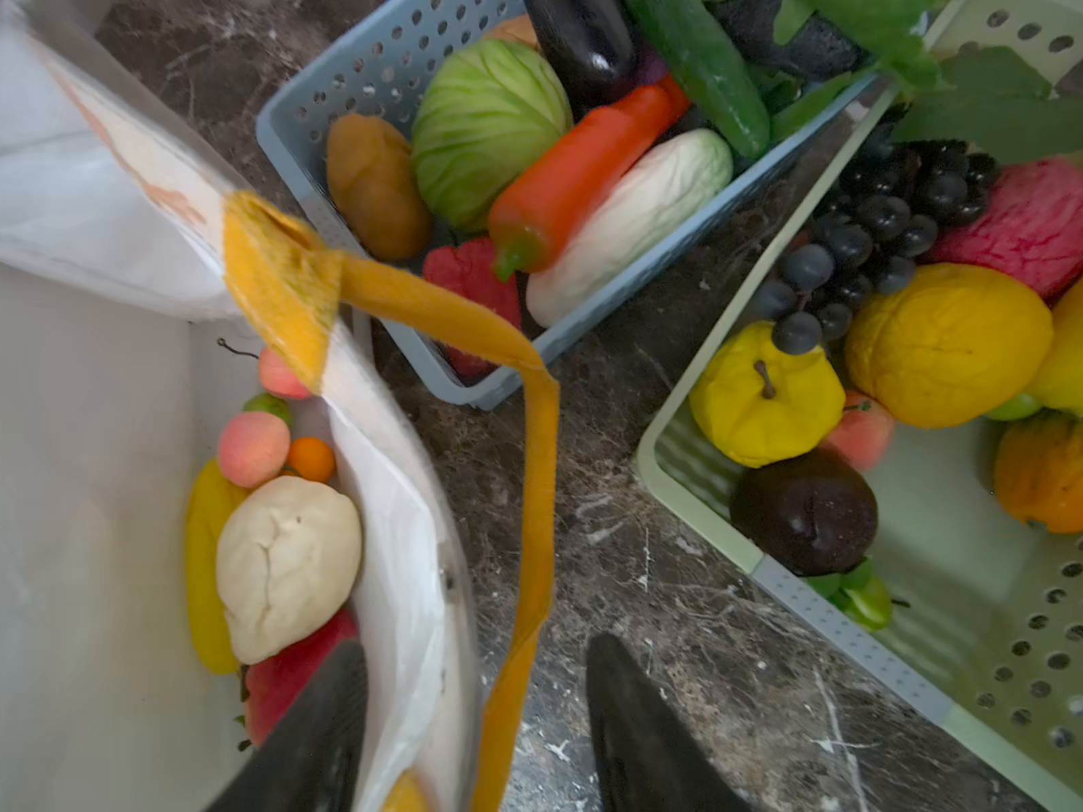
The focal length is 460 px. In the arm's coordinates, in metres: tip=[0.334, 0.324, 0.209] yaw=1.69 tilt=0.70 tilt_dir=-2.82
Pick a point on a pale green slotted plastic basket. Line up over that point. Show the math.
Pale green slotted plastic basket: pixel (1003, 655)
Where the gripper would land: (525, 557)
Error right in the picture: about 0.237 m
Error up in the picture: about -0.041 m
Picture right, in the arm's axes = (cos(yaw), sin(yaw)) = (cos(1.69), sin(1.69)) = (-0.119, 0.993)
Picture up, in the arm's axes = (-sin(yaw), cos(yaw)) = (-0.993, -0.119)
Move = error right * picture right + error up * picture up = 0.237 * (-0.119, 0.993) + (-0.041) * (-0.993, -0.119) = (0.013, 0.240) m
Goal = tip + move = (0.334, 0.324) + (0.013, 0.240) = (0.347, 0.564) m
Length of the move = sqrt(0.013^2 + 0.240^2) = 0.240 m
Lined up before moving (within 0.02 m)? 0.240 >= 0.02, so no
